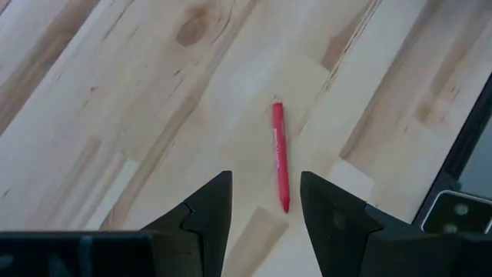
**Question:** Depth estimate for the red crayon, please. Roughly is fine. Say it as you would aloud.
**Answer:** two hundred six millimetres

**Question:** Looking at the gripper, is the red crayon off to its left or its right?
**Answer:** right

